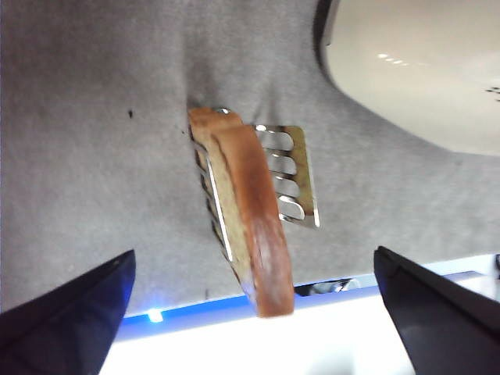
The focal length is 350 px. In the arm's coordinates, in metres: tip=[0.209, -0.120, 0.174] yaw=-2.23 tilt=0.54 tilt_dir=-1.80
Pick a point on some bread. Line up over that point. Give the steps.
Bread: at (261, 266)
Going straight down, the gripper lands at: (151, 200)
Gap right in the image ≈ 0.018 m
Gap up in the image ≈ -0.010 m
Image right, in the arm's axes = (cos(yaw), sin(yaw)) = (cos(-2.23), sin(-2.23)) = (-0.612, -0.790)
Image up, in the arm's axes = (-sin(yaw), cos(yaw)) = (0.790, -0.612)
Move = gap right × image right + gap up × image up = 0.018 × (-0.612, -0.790) + (-0.010) × (0.790, -0.612) = (-0.019, -0.008) m
Goal = tip + move = (0.209, -0.120) + (-0.019, -0.008) = (0.190, -0.128) m
Distance to move = √((-0.019)² + (-0.008)²) = 0.021 m
Lined up already (within 0.02 m)? 0.021 ≥ 0.02, so no
